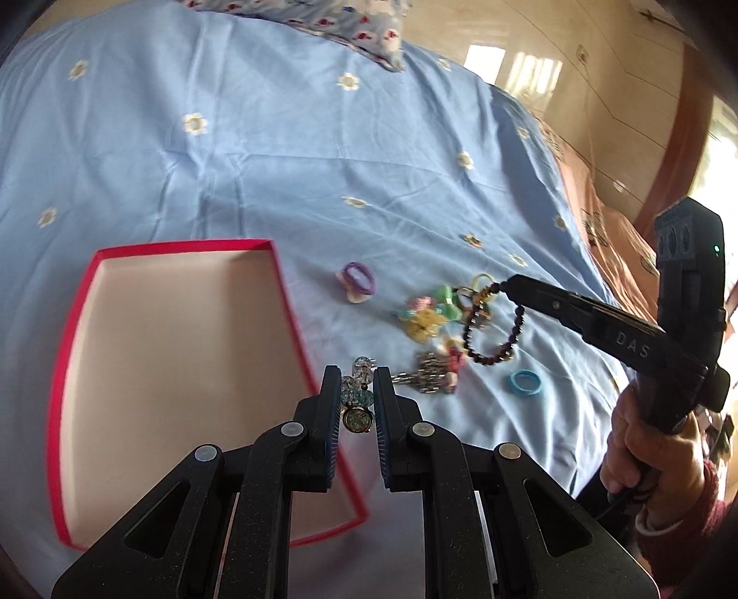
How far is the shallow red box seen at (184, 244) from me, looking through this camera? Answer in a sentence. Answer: The camera is separated from the shallow red box seen at (184, 244) by 263 mm.
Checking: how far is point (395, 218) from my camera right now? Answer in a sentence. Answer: The photo places point (395, 218) at a depth of 457 mm.
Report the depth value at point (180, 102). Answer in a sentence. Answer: In this image, the depth of point (180, 102) is roughly 326 mm.
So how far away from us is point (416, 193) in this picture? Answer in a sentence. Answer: Looking through the camera, point (416, 193) is about 543 mm away.
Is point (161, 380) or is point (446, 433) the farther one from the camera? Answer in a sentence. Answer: Of point (161, 380) and point (446, 433), the one sitting further away is point (161, 380).
